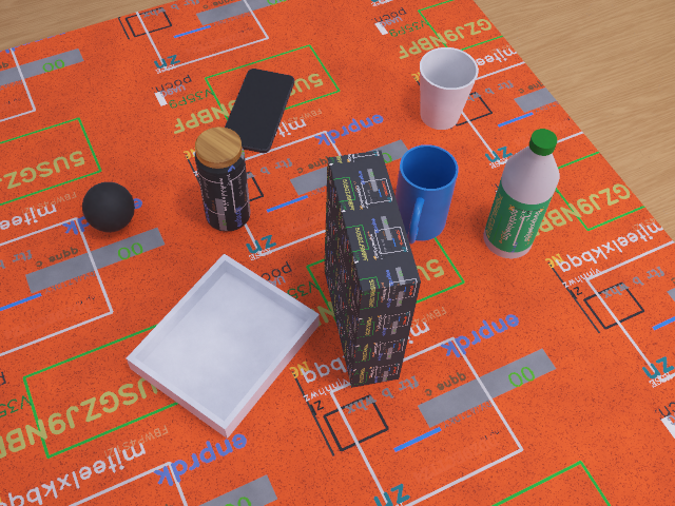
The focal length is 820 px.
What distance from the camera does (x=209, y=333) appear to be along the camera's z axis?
40.12 inches

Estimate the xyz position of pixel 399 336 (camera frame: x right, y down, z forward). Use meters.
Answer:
(0.067, 0.091, 0.895)

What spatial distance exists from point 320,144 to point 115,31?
1.309ft

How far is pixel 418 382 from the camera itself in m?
0.995

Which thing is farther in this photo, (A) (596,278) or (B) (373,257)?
(A) (596,278)

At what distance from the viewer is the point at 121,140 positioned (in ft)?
3.889

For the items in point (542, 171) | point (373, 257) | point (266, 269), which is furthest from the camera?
point (266, 269)

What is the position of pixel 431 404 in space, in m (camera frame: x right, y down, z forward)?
(0.113, 0.181, 0.980)

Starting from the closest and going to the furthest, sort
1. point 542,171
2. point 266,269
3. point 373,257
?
point 373,257 → point 542,171 → point 266,269

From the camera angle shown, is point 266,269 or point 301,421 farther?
point 266,269

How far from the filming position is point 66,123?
120.0 cm

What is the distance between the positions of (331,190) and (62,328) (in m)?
0.395

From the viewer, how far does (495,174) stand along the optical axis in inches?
46.14

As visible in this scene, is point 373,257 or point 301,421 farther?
point 301,421

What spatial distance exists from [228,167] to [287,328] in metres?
0.213

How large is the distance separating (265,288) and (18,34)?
162.3 cm

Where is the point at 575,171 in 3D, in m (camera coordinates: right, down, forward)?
(0.342, -0.117, 1.179)

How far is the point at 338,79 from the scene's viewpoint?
126.3 cm

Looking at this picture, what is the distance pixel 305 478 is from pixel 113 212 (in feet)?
1.362

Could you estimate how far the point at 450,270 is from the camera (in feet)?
3.553

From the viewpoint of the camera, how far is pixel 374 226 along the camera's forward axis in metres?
0.833

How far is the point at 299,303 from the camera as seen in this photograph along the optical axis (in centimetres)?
101.6

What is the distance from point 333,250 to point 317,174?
0.789ft
